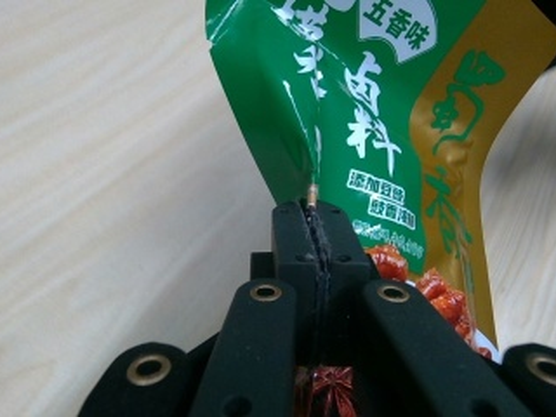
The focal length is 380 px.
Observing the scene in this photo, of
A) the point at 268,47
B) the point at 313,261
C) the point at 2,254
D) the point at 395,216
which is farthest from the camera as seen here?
the point at 2,254

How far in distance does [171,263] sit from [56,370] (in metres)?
0.06

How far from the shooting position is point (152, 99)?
245mm

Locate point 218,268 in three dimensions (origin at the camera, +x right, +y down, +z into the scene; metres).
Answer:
(-0.030, 0.030, 0.188)

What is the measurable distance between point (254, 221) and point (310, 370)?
12.7 cm

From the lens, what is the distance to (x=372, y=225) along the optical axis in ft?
0.42

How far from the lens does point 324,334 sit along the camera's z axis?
8.2cm

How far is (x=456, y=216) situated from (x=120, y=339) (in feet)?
0.51

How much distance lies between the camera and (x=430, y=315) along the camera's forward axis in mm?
65

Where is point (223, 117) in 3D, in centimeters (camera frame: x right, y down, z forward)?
(-3.6, -5.9, 24.5)

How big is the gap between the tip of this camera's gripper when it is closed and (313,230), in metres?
0.02

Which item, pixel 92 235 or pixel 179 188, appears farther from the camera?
pixel 179 188

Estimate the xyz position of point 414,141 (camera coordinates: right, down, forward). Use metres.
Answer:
(0.055, -0.027, 0.152)

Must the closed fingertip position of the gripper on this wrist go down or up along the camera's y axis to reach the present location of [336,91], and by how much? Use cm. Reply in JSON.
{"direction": "up", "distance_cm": 4.7}

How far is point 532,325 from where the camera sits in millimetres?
194

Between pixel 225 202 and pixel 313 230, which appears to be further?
pixel 225 202

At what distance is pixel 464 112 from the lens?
157 millimetres

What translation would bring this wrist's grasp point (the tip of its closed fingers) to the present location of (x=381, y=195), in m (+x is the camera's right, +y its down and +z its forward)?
(0.028, -0.012, 0.020)

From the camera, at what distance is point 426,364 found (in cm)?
5.4

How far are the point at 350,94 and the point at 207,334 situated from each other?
4.67 inches

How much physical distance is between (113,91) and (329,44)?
172 mm

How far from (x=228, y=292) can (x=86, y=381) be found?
2.73 inches

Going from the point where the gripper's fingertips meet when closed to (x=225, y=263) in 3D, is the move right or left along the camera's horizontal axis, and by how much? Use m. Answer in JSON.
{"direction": "left", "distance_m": 0.035}

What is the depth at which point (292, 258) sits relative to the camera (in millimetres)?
81

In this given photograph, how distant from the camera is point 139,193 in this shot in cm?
20.5

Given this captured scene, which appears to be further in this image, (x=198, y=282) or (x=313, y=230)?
(x=198, y=282)

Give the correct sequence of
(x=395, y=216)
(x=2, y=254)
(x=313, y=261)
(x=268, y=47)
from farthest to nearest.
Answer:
(x=2, y=254) → (x=395, y=216) → (x=268, y=47) → (x=313, y=261)
